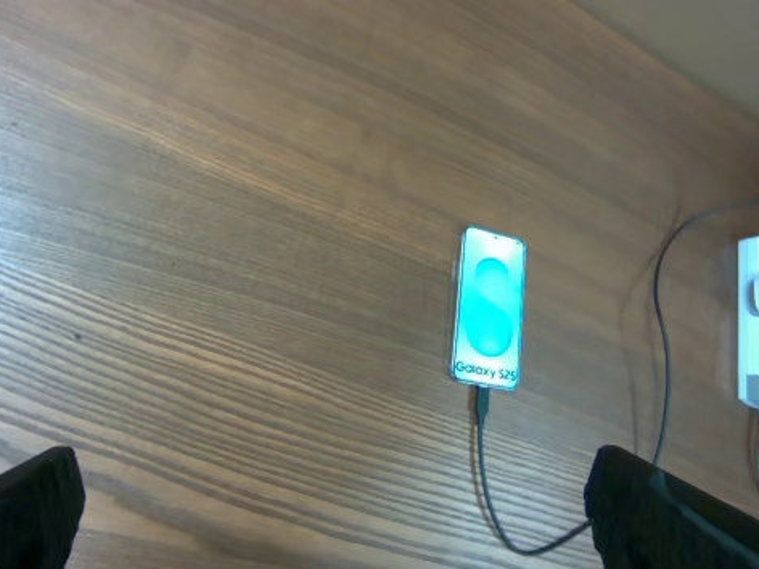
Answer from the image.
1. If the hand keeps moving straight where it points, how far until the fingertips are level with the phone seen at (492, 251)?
15.3 in.
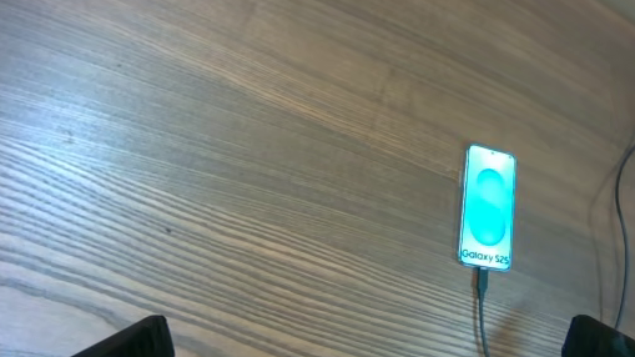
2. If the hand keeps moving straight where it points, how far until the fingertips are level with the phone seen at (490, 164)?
15.3 in.
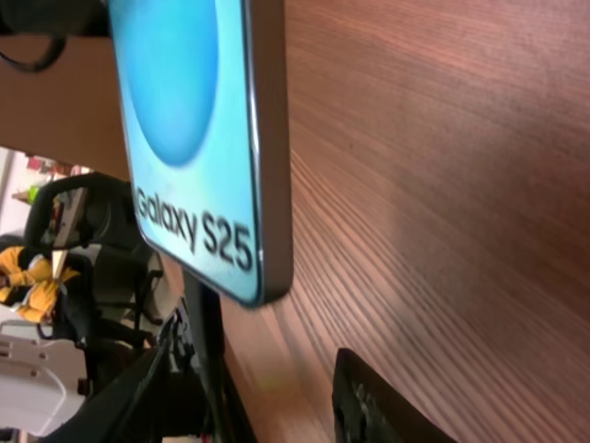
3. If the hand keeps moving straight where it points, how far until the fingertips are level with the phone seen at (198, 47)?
0.4 in.
